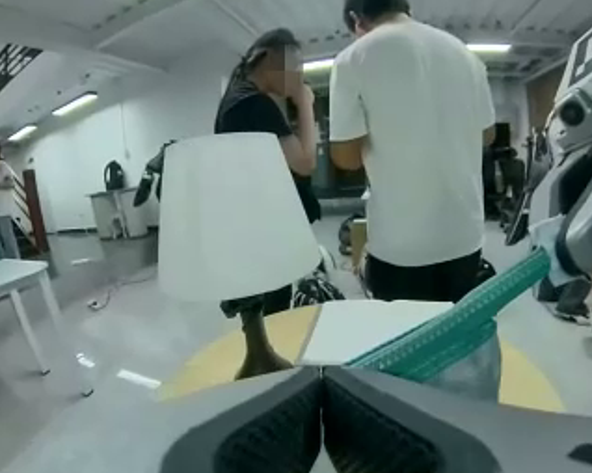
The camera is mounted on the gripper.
Estimate the distance from the camera to the point at (x=386, y=112). [m]
=> Roughly 0.69 metres
Verify: the point at (x=503, y=103) has smaller depth from the camera than the point at (x=211, y=311).
=> No
In this picture, how far from the camera is the point at (x=237, y=38)? [m]
=> Roughly 3.36 metres
the depth at the point at (x=468, y=36)? [m]
=> Roughly 3.07 metres
Are the camera and the point at (x=69, y=133) more than 3.1 metres apart?
=> Yes
